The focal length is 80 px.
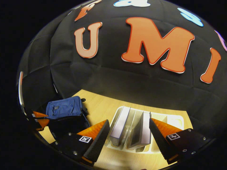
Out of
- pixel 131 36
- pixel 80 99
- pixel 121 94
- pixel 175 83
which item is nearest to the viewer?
pixel 131 36

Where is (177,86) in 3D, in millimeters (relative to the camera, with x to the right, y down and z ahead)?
(417, 12, 374)

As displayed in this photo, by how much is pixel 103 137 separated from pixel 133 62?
415 millimetres

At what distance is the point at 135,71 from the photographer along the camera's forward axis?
0.439m

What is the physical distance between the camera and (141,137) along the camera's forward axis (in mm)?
164

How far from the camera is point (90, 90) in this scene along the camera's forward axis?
27.54 inches

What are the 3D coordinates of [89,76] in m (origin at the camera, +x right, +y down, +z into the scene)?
(-0.198, -0.081, 0.591)

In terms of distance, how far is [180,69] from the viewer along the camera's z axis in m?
0.298

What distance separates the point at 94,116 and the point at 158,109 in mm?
501

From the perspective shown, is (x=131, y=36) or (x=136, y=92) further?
(x=136, y=92)

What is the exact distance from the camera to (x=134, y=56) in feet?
1.234

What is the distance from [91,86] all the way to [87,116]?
0.992ft

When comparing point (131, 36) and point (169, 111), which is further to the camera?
point (169, 111)

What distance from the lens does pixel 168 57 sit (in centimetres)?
29.1

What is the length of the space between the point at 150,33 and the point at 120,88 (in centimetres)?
47.3

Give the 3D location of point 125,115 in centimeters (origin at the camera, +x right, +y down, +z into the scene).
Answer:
(3.9, 12.4, 25.0)

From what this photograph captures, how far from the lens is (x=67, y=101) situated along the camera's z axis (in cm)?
44.2

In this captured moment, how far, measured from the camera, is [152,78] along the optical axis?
420mm

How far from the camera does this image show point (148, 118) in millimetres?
239

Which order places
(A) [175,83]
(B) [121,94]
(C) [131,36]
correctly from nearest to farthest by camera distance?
(C) [131,36]
(A) [175,83]
(B) [121,94]

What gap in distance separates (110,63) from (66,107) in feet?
1.408

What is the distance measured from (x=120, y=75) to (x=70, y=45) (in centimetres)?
52.9

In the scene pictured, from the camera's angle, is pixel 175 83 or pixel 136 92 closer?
pixel 175 83
